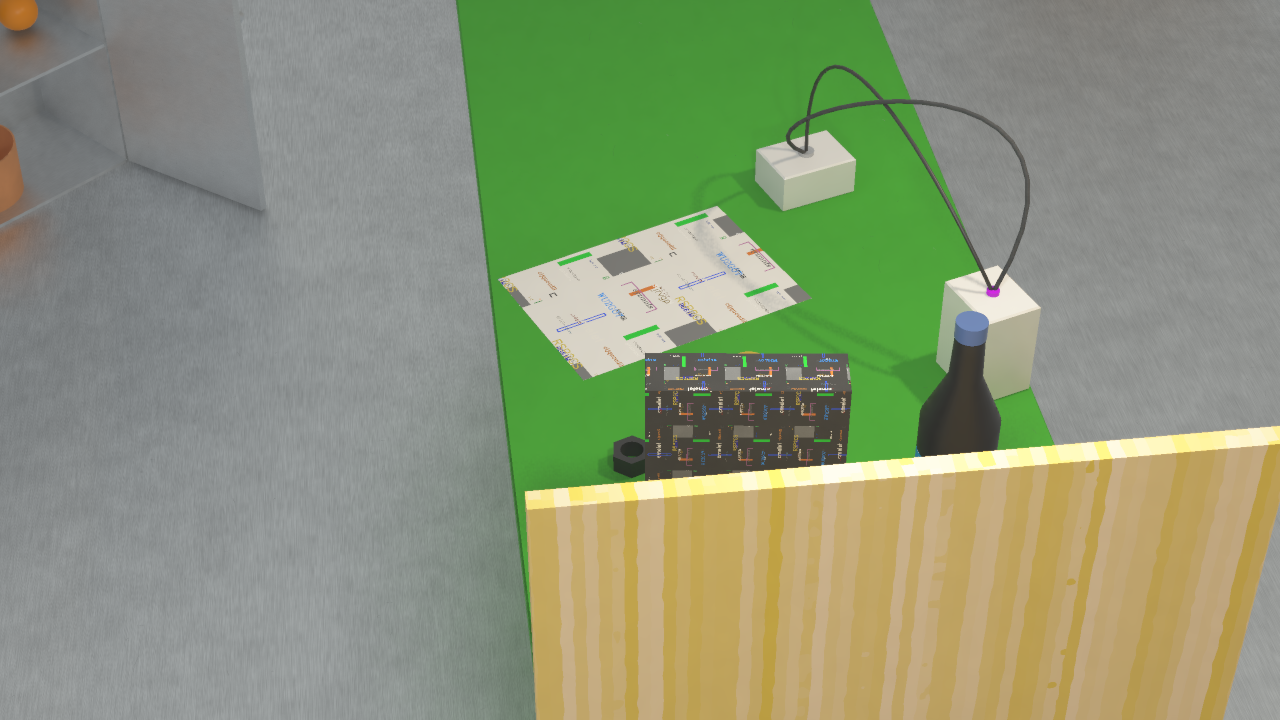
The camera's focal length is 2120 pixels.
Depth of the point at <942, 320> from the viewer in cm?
229
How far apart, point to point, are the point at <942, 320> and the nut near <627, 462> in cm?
39
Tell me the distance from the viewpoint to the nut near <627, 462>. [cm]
218
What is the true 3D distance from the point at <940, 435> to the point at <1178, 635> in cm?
31
